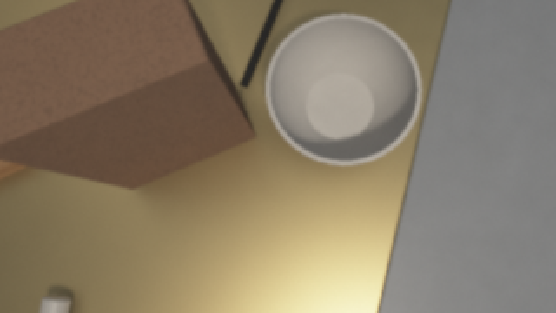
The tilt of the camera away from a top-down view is 9°.
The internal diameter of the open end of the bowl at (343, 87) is 7.6 cm.
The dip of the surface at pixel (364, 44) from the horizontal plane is 66°.
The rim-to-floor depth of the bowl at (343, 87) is 3.9 cm.
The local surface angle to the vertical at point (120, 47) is 90°.
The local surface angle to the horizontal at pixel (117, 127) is 90°.
